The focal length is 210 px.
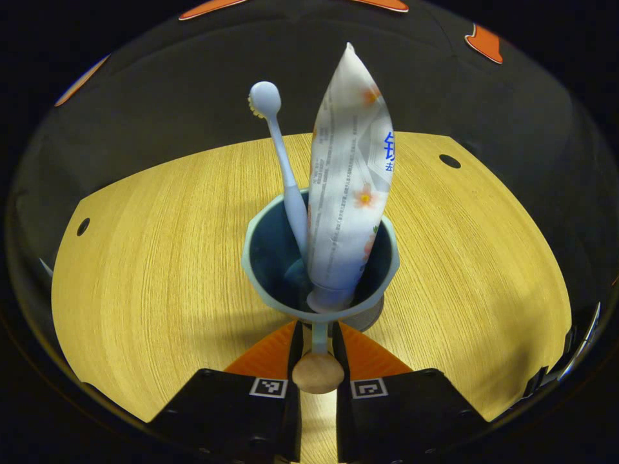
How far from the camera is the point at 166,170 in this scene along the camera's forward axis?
1.267ft

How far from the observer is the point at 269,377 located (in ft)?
0.226

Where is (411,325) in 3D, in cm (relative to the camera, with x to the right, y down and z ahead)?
(10.6, 11.1, 17.7)

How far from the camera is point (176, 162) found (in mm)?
404

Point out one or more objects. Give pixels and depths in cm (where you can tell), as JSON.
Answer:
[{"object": "coaster", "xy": [375, 315], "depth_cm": 18.6}, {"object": "toothpaste", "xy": [349, 187]}, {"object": "cup", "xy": [276, 262]}, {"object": "toothbrush", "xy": [282, 161]}]

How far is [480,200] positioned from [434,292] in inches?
9.37

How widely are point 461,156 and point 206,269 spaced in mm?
597

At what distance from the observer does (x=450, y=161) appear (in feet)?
1.186

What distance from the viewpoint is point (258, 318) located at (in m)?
0.191

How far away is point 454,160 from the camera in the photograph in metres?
0.364

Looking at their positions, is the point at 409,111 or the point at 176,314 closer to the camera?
the point at 176,314

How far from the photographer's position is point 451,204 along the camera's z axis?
0.276m

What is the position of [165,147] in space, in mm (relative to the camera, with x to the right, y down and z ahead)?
(-356, -239, 374)

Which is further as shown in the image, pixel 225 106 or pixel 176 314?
pixel 225 106

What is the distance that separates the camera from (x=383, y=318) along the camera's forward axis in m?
0.186

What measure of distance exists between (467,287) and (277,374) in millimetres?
240

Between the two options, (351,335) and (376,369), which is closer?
(376,369)
